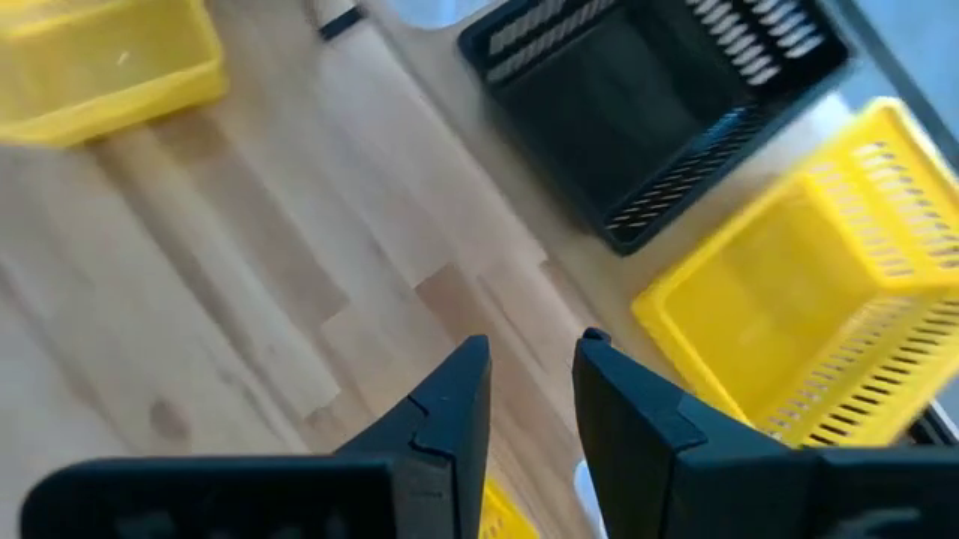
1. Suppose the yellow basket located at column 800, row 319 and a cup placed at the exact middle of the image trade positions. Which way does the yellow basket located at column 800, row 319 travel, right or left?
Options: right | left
left
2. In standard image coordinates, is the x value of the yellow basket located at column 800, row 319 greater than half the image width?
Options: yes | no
yes
